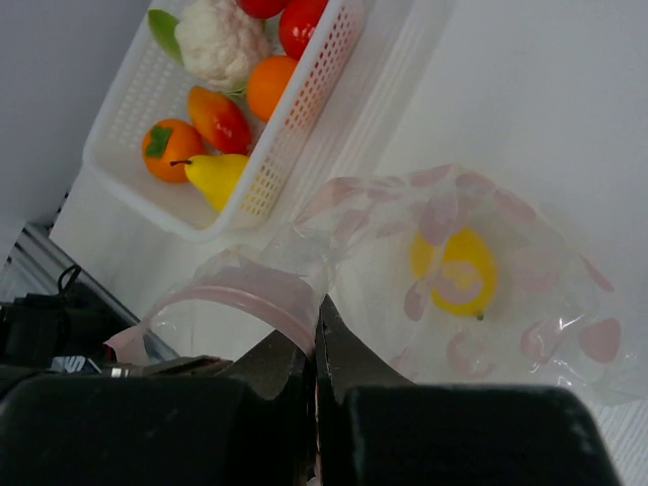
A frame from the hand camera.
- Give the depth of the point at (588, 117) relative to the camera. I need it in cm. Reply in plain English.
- Seen from the camera, the point at (588, 117) lies at a depth of 33.8 cm.
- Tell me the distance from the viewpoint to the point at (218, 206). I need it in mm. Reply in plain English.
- The depth of the point at (218, 206) is 436 mm.
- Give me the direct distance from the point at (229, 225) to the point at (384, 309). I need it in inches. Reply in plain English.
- From the point at (229, 225) to the point at (384, 309) it is 6.8 in.
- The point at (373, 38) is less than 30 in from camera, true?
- Yep
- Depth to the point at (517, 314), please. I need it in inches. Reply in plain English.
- The z-distance from the camera to the point at (517, 314) is 13.4 in.
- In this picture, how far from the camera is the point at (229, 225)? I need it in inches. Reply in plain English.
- Relative to the camera, the point at (229, 225) sits at a depth of 15.6 in.
